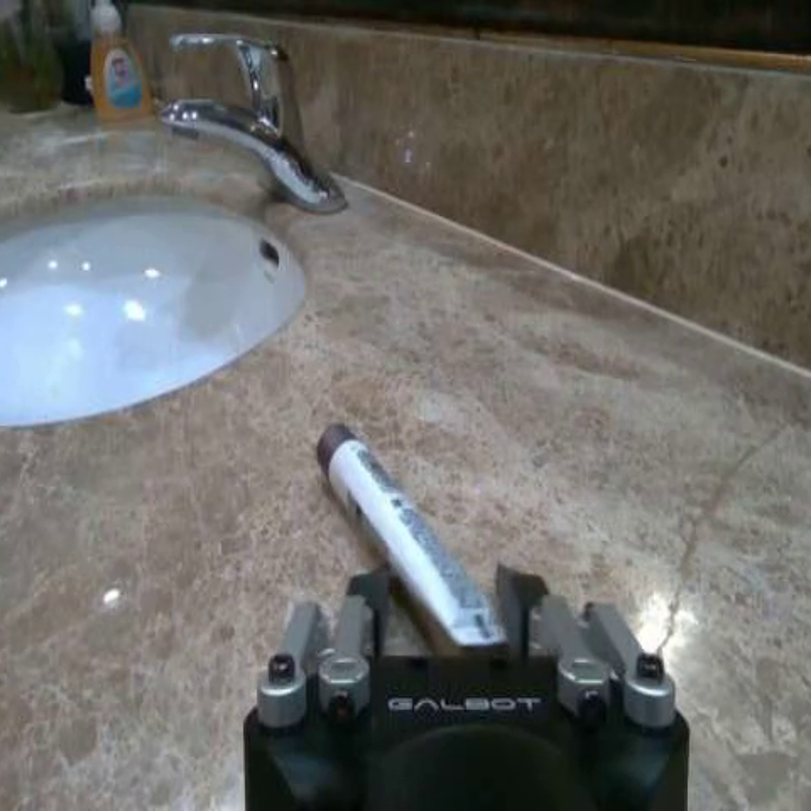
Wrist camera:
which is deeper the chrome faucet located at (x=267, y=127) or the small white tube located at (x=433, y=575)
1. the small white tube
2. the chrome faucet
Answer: 2
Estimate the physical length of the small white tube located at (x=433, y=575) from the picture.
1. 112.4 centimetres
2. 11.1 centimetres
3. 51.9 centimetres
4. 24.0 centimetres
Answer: 2
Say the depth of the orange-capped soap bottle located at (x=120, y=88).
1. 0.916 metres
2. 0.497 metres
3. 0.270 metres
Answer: 1
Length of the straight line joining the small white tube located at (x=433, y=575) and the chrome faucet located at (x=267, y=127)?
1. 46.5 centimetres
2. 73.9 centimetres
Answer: 1
